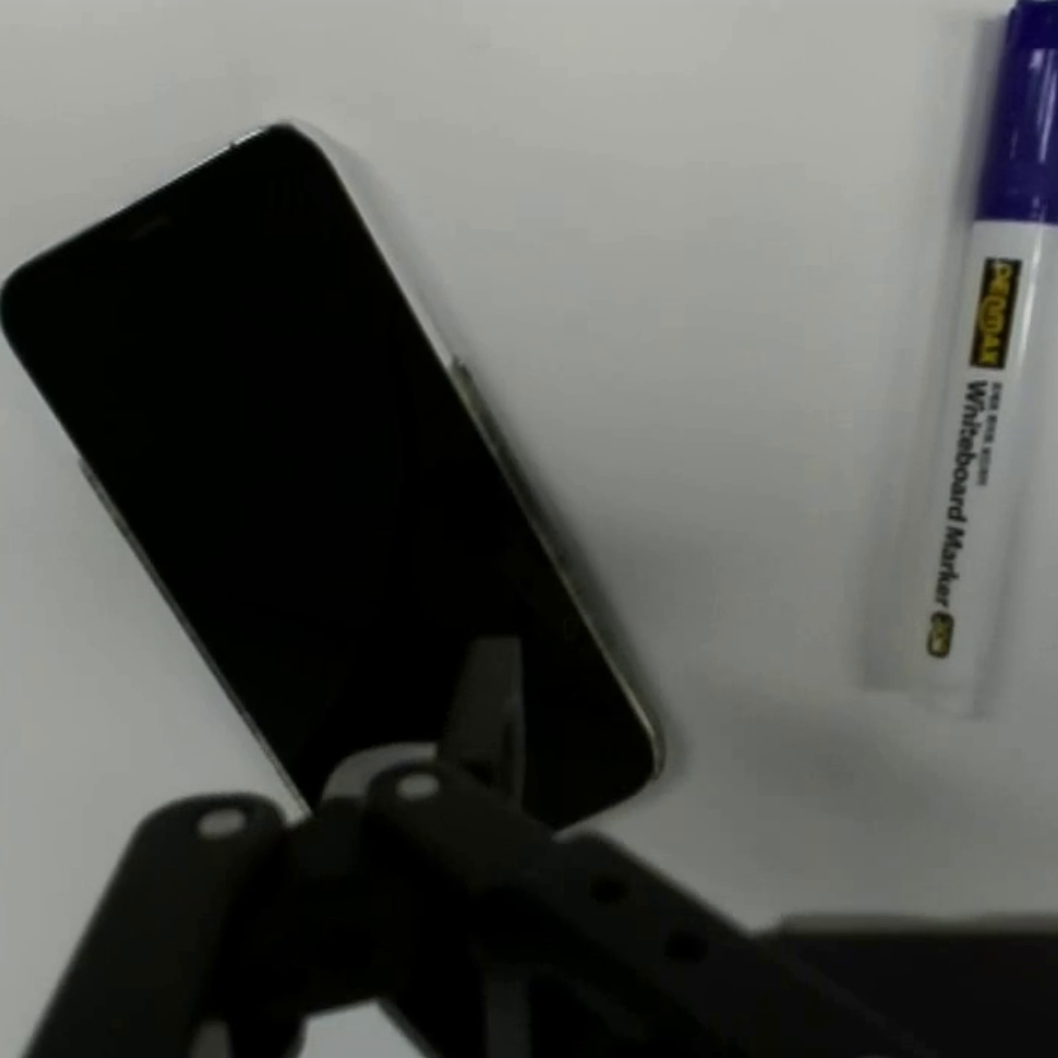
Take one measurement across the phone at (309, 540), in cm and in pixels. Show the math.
True span: about 7.4 cm
Opposite edges: (179, 619), (494, 429)
Span in pixels = sqrt((494 - 179)^2 + (619 - 429)^2) = 368 px
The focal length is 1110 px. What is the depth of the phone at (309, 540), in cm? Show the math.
Distance from the camera = focal length * true span / span in pixels = 1110 * 7.4 / 368 = 22.3 cm
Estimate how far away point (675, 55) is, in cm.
20.0
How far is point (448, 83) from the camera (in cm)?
20.2
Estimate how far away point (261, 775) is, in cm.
23.5
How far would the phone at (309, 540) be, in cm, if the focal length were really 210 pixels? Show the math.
Distance from the camera = focal length * true span / span in pixels = 210 * 7.4 / 368 = 4.2 cm
